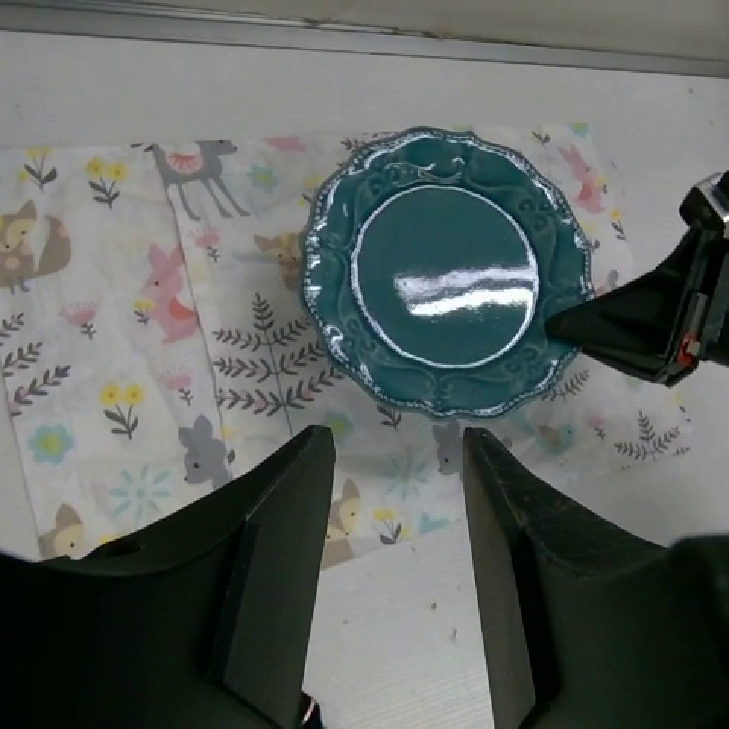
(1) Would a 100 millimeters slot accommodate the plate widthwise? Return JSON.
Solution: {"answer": false}
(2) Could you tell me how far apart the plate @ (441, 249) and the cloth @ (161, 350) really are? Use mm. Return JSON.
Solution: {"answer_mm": 213}
